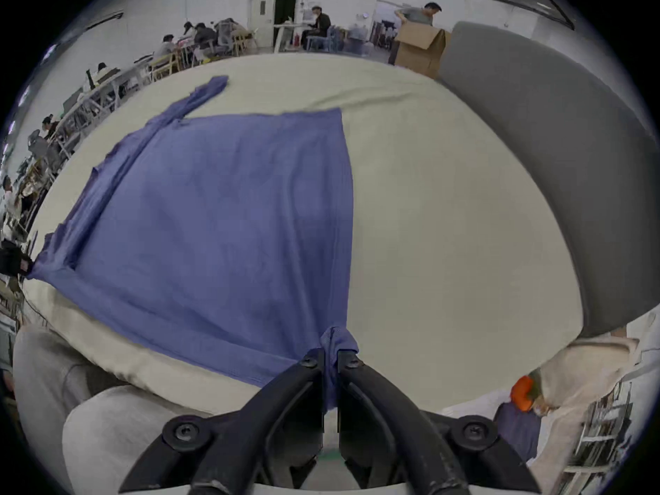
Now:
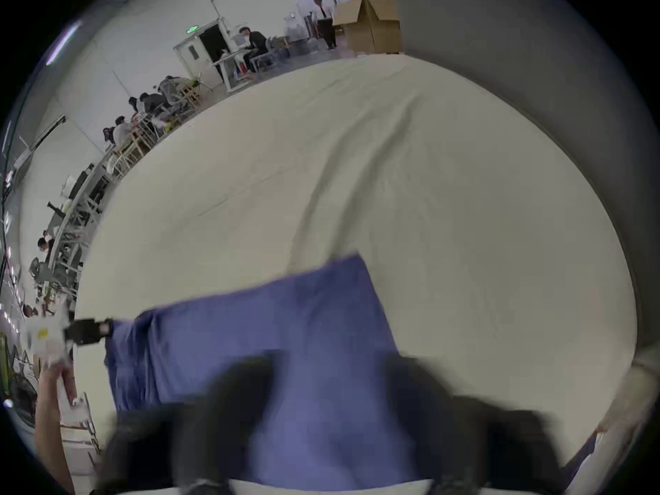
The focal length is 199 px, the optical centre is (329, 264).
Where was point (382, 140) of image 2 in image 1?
[376, 94]
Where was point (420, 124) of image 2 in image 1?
[405, 99]
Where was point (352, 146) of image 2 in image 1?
[357, 91]
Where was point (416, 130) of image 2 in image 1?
[401, 99]
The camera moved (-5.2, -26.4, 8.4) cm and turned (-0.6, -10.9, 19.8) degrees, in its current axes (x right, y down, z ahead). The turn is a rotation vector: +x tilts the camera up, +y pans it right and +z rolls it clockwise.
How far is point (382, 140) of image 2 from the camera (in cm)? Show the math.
Match in image 1: (376, 94)
Lens distortion: too large to triangulate
Depth by eye: about 27.4 cm
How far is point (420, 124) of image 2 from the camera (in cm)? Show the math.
Match in image 1: (405, 99)
Lens distortion: too large to triangulate
Depth by eye: about 27.9 cm
